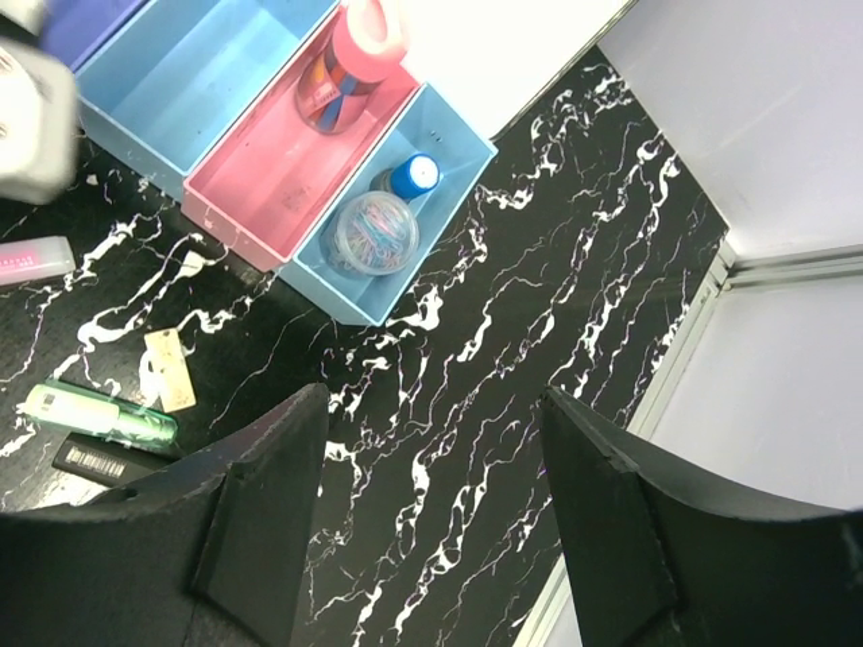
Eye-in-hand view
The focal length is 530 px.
Camera distance of the blue-capped bottle at 414,175? Report lengths in centimeters. No need to be exact. Format: JSON
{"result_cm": 38}
Depth to the pink highlighter at 34,259, please. Report lengths in centimeters. No need to be exact. Format: JSON
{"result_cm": 32}
For the translucent green highlighter at 95,414 and the pink bin at 271,178, which is farther from the camera? Format: JSON
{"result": "pink bin"}
How far would I have to move to get from the pink bin at 271,178 to the translucent green highlighter at 95,414 in a straight line? Report lengths in centimeters. No need to be exact. Format: JSON
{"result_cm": 20}
